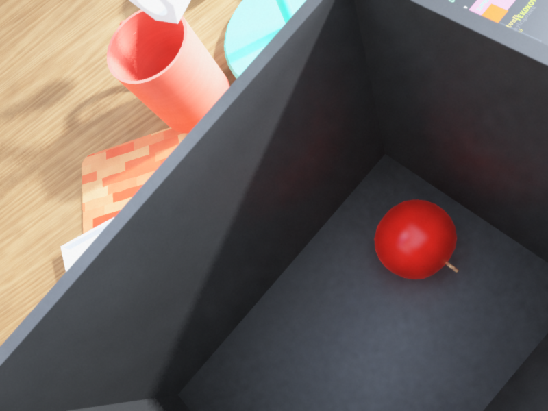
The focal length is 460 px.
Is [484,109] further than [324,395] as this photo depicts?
No

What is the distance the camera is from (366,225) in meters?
0.400

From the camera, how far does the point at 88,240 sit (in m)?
0.487

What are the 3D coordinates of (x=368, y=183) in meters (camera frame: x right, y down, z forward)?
(0.086, -0.019, 0.412)

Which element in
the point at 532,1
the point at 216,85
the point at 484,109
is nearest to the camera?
the point at 484,109

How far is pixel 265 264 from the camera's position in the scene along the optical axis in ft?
1.212

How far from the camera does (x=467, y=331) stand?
1.153 feet

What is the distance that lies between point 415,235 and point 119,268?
202 millimetres

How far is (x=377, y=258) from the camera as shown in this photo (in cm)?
38.9

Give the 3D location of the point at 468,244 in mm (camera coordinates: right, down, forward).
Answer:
(158, 31, 370)

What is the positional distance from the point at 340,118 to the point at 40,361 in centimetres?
22.6

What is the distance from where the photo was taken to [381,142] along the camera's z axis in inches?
15.44

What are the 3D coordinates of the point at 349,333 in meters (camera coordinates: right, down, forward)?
(0.062, 0.106, 0.377)

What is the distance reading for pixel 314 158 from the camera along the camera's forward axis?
0.316 meters

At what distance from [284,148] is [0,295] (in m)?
0.409

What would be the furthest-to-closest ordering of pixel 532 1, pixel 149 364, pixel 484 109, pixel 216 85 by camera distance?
pixel 216 85 → pixel 532 1 → pixel 149 364 → pixel 484 109

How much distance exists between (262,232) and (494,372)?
20.1cm

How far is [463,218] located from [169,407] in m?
0.289

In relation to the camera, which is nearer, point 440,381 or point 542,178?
point 542,178

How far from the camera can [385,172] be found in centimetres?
41.0

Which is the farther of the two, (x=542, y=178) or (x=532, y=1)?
(x=532, y=1)

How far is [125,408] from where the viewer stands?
32.8 cm

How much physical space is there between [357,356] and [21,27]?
627mm
